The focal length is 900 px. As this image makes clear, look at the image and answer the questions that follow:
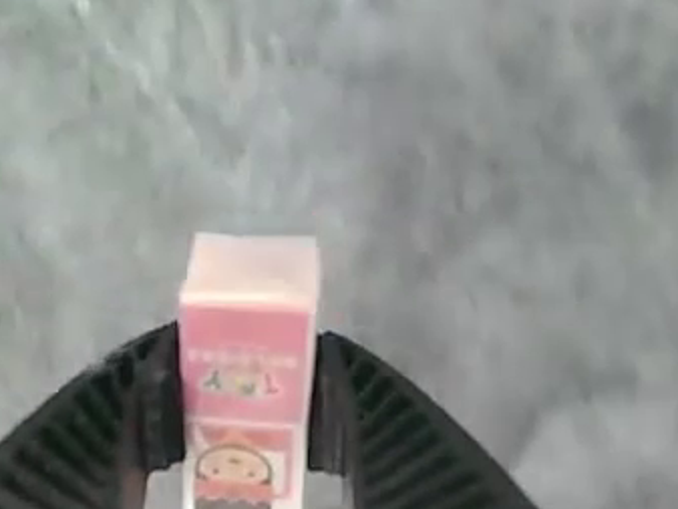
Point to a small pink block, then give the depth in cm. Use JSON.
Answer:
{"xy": [248, 338], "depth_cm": 11.8}

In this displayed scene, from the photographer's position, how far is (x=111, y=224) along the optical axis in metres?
0.171

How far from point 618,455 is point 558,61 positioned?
0.266 ft

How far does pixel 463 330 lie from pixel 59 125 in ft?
0.287

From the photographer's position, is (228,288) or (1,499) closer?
(1,499)

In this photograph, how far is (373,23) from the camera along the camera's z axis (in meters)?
0.166

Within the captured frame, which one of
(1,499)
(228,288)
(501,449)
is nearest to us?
(1,499)

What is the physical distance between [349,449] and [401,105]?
0.078 metres

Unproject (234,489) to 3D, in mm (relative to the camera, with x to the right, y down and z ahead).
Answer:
(-15, 34, 132)

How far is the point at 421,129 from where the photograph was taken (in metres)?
0.171

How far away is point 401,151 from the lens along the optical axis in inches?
6.78

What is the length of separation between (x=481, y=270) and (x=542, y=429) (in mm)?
36

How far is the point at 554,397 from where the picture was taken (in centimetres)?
18.6

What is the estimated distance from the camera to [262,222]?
17.3 cm

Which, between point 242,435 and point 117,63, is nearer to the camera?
point 242,435

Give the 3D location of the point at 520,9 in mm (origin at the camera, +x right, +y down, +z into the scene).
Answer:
(33, -45, 168)

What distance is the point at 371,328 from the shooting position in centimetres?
18.0

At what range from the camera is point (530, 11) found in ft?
0.551
